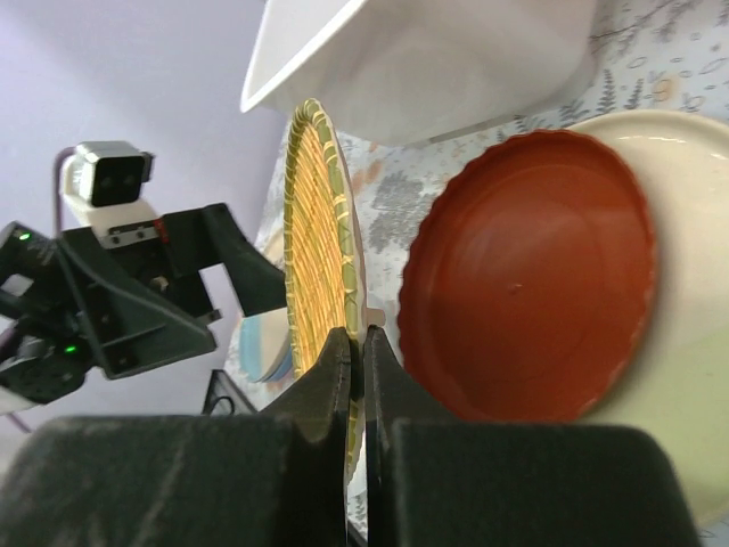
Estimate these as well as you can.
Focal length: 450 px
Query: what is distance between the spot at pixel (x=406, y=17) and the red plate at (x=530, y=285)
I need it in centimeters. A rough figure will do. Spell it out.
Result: fifteen centimetres
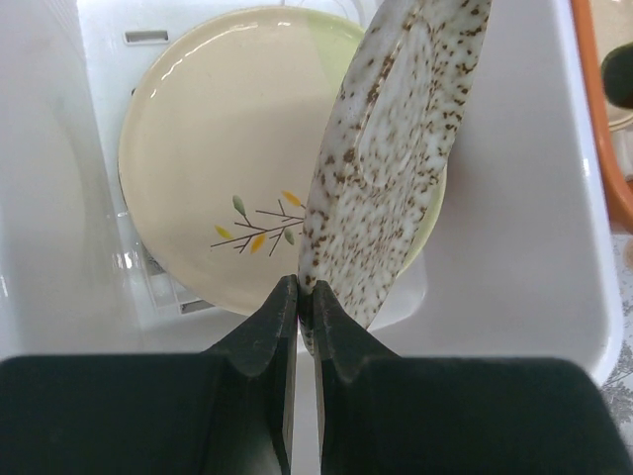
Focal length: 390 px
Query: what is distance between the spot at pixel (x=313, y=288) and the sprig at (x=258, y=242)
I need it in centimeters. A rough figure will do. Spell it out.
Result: eleven centimetres
